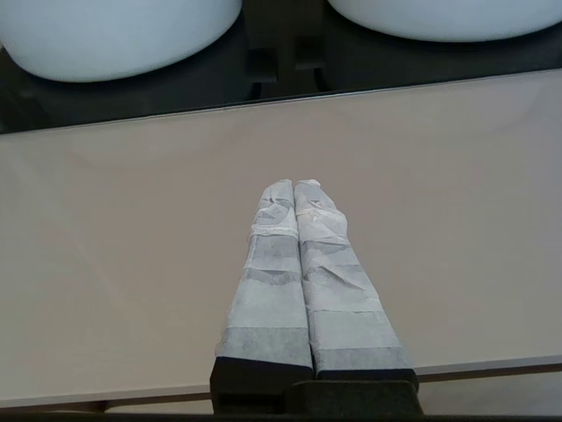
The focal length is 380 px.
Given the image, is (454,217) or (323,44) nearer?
(454,217)

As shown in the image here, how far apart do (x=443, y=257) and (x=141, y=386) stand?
20.6 cm

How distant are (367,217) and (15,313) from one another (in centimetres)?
25.4

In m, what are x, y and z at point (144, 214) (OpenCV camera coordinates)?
(-0.108, 0.003, 0.295)

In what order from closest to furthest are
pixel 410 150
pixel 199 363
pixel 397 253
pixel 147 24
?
pixel 199 363
pixel 397 253
pixel 410 150
pixel 147 24

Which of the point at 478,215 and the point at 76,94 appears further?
the point at 76,94

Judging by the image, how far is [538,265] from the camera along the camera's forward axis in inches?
9.90

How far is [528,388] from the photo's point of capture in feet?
0.69

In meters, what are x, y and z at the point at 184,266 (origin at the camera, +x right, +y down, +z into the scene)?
(-0.068, 0.039, 0.262)

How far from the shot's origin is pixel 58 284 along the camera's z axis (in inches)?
10.17

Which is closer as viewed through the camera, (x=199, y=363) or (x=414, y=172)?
(x=199, y=363)

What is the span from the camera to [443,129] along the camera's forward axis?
0.34 m

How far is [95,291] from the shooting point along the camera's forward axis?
0.831 ft

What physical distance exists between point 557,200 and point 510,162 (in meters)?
0.04

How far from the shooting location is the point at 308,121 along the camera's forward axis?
362mm

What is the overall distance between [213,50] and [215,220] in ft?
0.86

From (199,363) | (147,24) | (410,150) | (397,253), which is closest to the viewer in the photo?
(199,363)

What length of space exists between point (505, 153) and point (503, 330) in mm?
160

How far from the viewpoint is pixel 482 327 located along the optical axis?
0.741ft

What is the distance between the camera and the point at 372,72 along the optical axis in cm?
40.7

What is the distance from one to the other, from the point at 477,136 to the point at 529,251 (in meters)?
0.12

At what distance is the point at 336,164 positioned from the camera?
32.0 centimetres

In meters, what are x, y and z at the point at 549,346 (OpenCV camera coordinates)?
(0.149, 0.076, 0.217)
